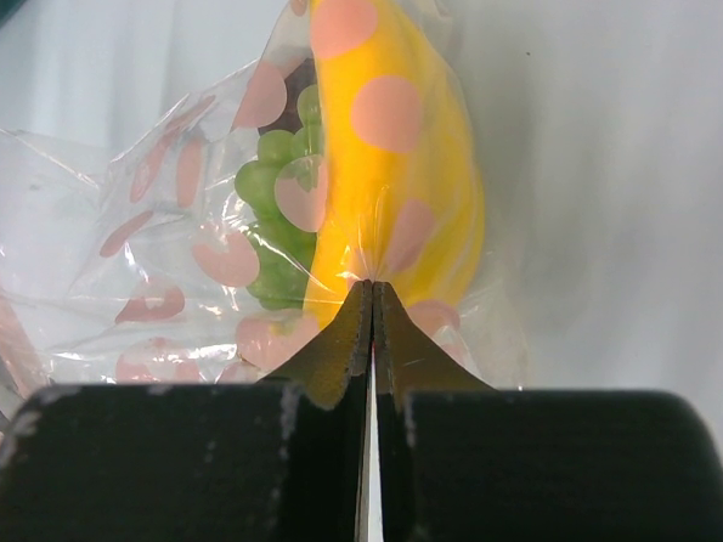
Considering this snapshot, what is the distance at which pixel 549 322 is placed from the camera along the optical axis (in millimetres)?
238

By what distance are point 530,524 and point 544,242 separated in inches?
8.78

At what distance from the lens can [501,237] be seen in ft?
0.808

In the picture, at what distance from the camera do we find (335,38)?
17.2cm

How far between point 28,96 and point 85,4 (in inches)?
4.21

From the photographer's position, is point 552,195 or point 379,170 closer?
point 379,170

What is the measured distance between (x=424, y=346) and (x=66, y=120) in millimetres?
448

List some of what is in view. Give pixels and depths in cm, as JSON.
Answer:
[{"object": "yellow banana", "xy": [393, 153], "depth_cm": 16.8}]

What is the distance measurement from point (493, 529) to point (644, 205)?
0.753 feet

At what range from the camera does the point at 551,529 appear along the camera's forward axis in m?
0.034

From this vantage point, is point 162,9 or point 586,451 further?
point 162,9

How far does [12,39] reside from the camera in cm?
40.9

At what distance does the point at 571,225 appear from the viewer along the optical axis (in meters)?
0.231

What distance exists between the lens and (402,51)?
0.181 m

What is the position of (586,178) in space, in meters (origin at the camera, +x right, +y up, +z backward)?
(0.115, 0.049, -0.227)

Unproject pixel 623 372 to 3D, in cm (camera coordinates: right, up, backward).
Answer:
(13.2, -5.1, -22.3)

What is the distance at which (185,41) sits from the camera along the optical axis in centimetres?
34.4

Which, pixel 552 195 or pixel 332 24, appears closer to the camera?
pixel 332 24
